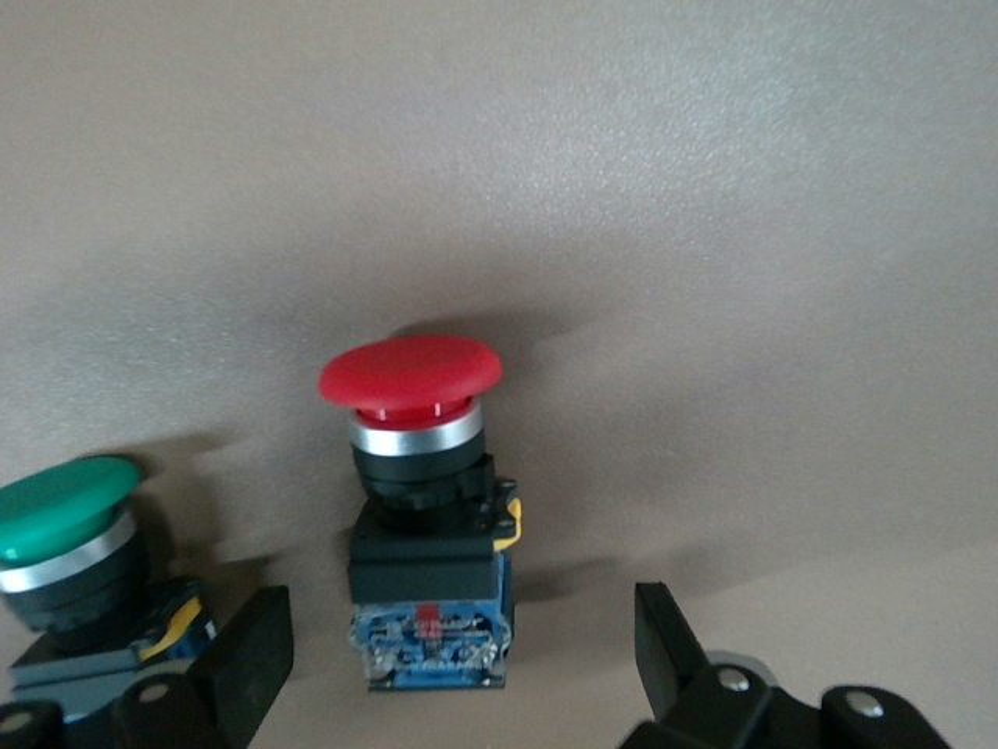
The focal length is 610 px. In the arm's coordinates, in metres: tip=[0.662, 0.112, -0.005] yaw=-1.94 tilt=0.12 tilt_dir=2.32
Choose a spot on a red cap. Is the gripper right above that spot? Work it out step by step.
Red cap: at (414, 381)
Spot straight below the gripper: (462, 596)
Error right in the picture ~ -0.006 m
Error up in the picture ~ 0.066 m
Picture right, in the arm's axes = (cos(yaw), sin(yaw)) = (cos(-1.94), sin(-1.94)) = (-0.361, -0.933)
Picture up, in the arm's axes = (-sin(yaw), cos(yaw)) = (0.933, -0.361)
Move = error right * picture right + error up * picture up = -0.006 * (-0.361, -0.933) + 0.066 * (0.933, -0.361) = (0.064, -0.018) m
New position = tip + move = (0.662, 0.112) + (0.064, -0.018) = (0.726, 0.094) m
Distance to move = sqrt(0.064**2 + (-0.018)**2) = 0.066 m
Lined up (within 0.02 m)? 0.066 >= 0.02, so no
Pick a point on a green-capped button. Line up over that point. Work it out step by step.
Green-capped button: at (56, 507)
Spot straight below the gripper: (462, 596)
Error right in the picture ~ -0.089 m
Error up in the picture ~ 0.036 m
Picture right, in the arm's axes = (cos(yaw), sin(yaw)) = (cos(-1.94), sin(-1.94)) = (-0.361, -0.933)
Picture up, in the arm's axes = (-sin(yaw), cos(yaw)) = (0.933, -0.361)
Move = error right * picture right + error up * picture up = -0.089 * (-0.361, -0.933) + 0.036 * (0.933, -0.361) = (0.066, 0.070) m
New position = tip + move = (0.662, 0.112) + (0.066, 0.070) = (0.728, 0.182) m
Distance to move = sqrt(0.066**2 + 0.070**2) = 0.096 m
Lined up before the move (within 0.02 m)? 0.096 >= 0.02, so no
